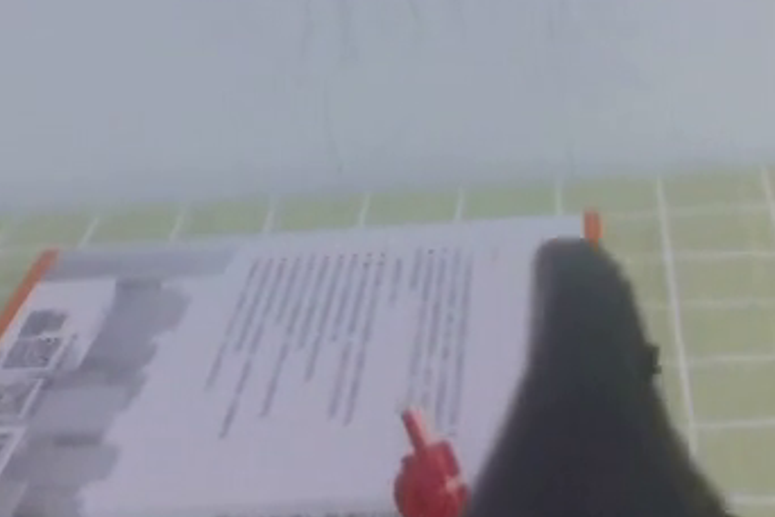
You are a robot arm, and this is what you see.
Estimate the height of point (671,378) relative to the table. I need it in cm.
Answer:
0.0 centimetres
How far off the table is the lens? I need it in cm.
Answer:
30.6 centimetres
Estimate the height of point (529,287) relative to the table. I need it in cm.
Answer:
1.6 centimetres
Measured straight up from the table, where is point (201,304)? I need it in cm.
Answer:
1.8 centimetres
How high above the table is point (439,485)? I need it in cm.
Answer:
11.8 centimetres
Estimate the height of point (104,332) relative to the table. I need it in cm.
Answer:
1.7 centimetres
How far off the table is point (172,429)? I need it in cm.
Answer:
1.6 centimetres
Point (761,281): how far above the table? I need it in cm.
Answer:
0.0 centimetres
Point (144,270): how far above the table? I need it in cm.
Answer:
1.8 centimetres
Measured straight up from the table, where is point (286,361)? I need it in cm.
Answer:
1.6 centimetres
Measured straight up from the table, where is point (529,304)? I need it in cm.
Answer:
1.7 centimetres
